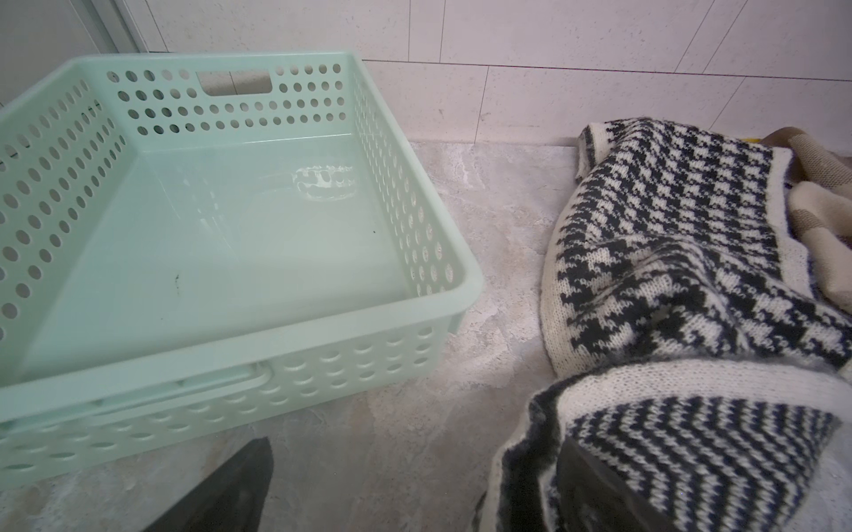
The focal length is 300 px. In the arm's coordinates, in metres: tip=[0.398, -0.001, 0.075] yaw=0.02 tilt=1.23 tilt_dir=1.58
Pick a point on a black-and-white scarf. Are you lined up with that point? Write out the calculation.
Black-and-white scarf: pixel (668, 257)
Where the gripper would land if it went straight down: (411, 487)
Error right in the image ~ 0.148 m
Error up in the image ~ 0.097 m
Image right, in the arm's axes = (cos(yaw), sin(yaw)) = (cos(0.02), sin(0.02)) = (1.000, 0.020)
Image up, in the arm's axes = (-sin(yaw), cos(yaw)) = (-0.020, 1.000)
Move = error right * image right + error up * image up = 0.148 * (1.000, 0.020) + 0.097 * (-0.020, 1.000) = (0.146, 0.100) m
Goal = tip + move = (0.398, -0.001) + (0.146, 0.100) = (0.544, 0.099) m
Length of the move = sqrt(0.146**2 + 0.100**2) = 0.177 m
Lined up (within 0.02 m)? 0.177 >= 0.02, so no
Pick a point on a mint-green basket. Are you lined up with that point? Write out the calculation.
Mint-green basket: pixel (323, 342)
Where the gripper would land if it went straight down: (411, 487)
Error right in the image ~ -0.036 m
Error up in the image ~ 0.033 m
Image right, in the arm's axes = (cos(yaw), sin(yaw)) = (cos(0.02), sin(0.02)) = (1.000, 0.020)
Image up, in the arm's axes = (-sin(yaw), cos(yaw)) = (-0.020, 1.000)
Move = error right * image right + error up * image up = -0.036 * (1.000, 0.020) + 0.033 * (-0.020, 1.000) = (-0.037, 0.032) m
Goal = tip + move = (0.398, -0.001) + (-0.037, 0.032) = (0.361, 0.031) m
Length of the move = sqrt((-0.037)**2 + 0.032**2) = 0.049 m
Lined up (within 0.02 m)? 0.049 >= 0.02, so no
